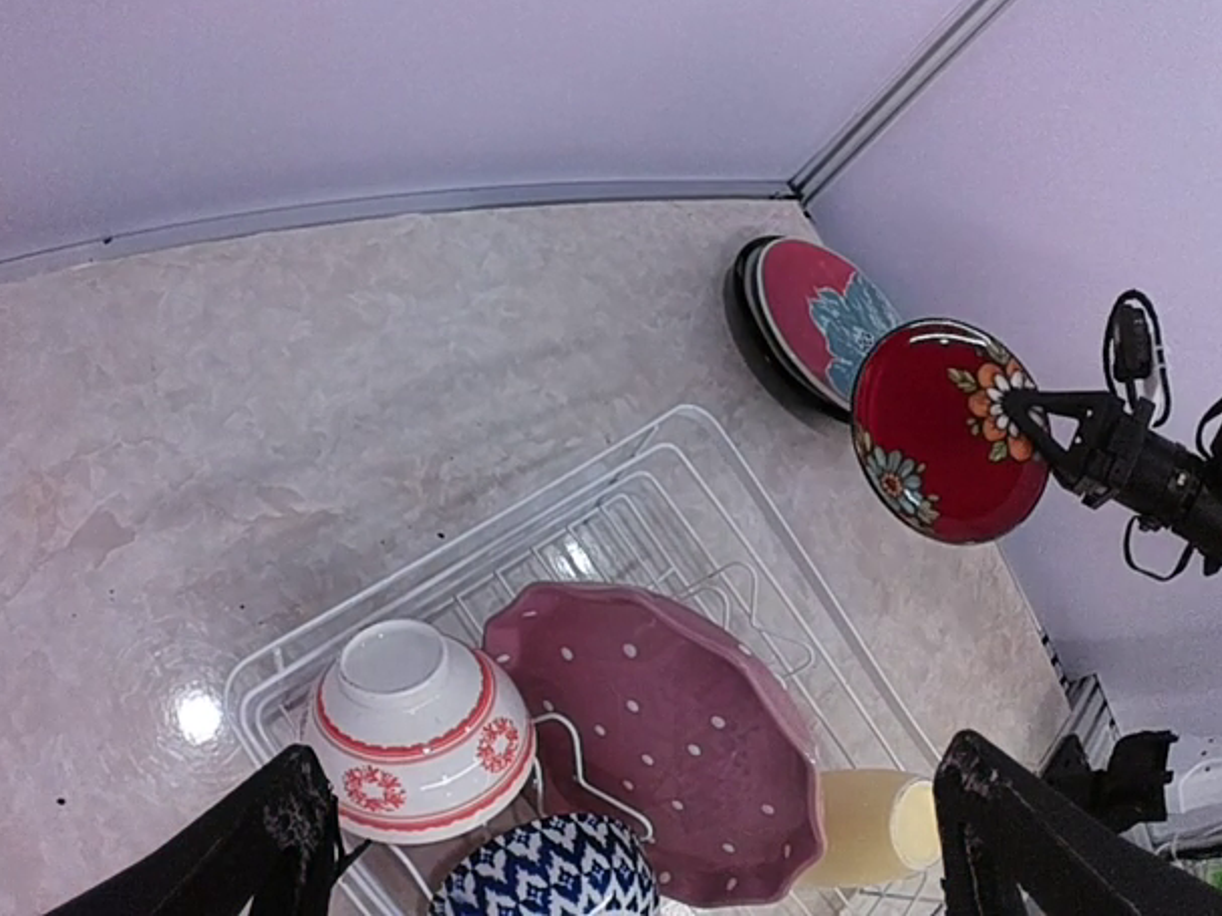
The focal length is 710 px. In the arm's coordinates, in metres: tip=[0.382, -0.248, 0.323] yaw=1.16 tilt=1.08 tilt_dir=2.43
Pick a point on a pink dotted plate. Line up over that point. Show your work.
Pink dotted plate: at (693, 735)
Going straight down, the gripper lands at: (386, 801)
Gap right in the image ≈ 0.119 m
Gap up in the image ≈ 0.032 m
Image right, in the arm's axes = (cos(yaw), sin(yaw)) = (cos(1.16), sin(1.16)) = (0.399, 0.917)
Image up, in the arm's axes = (-sin(yaw), cos(yaw)) = (-0.917, 0.399)
Move = gap right * image right + gap up * image up = 0.119 * (0.399, 0.917) + 0.032 * (-0.917, 0.399) = (0.018, 0.122) m
New position = tip + move = (0.382, -0.248) + (0.018, 0.122) = (0.400, -0.126) m
Distance to move = sqrt(0.018^2 + 0.122^2) = 0.123 m
Lined up to begin with (within 0.02 m)? 0.123 >= 0.02, so no
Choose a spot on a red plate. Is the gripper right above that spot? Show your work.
Red plate: at (949, 464)
Going straight down, the gripper lands at: (386, 801)
Gap right in the image ≈ 0.332 m
Gap up in the image ≈ 0.206 m
Image right, in the arm's axes = (cos(yaw), sin(yaw)) = (cos(1.16), sin(1.16)) = (0.399, 0.917)
Image up, in the arm's axes = (-sin(yaw), cos(yaw)) = (-0.917, 0.399)
Move = gap right * image right + gap up * image up = 0.332 * (0.399, 0.917) + 0.206 * (-0.917, 0.399) = (-0.056, 0.387) m
New position = tip + move = (0.382, -0.248) + (-0.056, 0.387) = (0.326, 0.139) m
Distance to move = sqrt((-0.056)^2 + 0.387^2) = 0.391 m
Lined up (within 0.02 m)? 0.391 >= 0.02, so no
